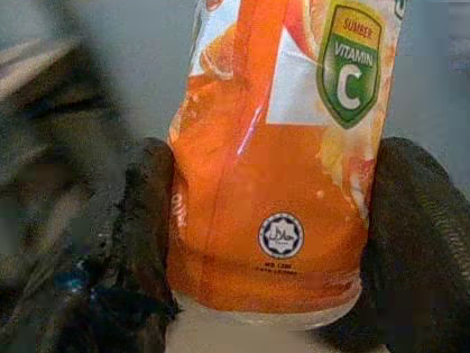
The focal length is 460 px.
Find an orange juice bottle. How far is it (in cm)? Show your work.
Position in the image: (295, 73)
Edge pixels: (189, 69), (389, 95)
Size in pixels = sqrt((389 - 189)^2 + (95 - 69)^2) = 202 px
Physical size: about 3.7 cm
Distance = focal length * physical size / size in pixels = 460 * 3.7 / 202 = 8.4 cm
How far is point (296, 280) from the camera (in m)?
0.082
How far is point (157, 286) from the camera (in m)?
0.069
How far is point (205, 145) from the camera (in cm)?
8.2
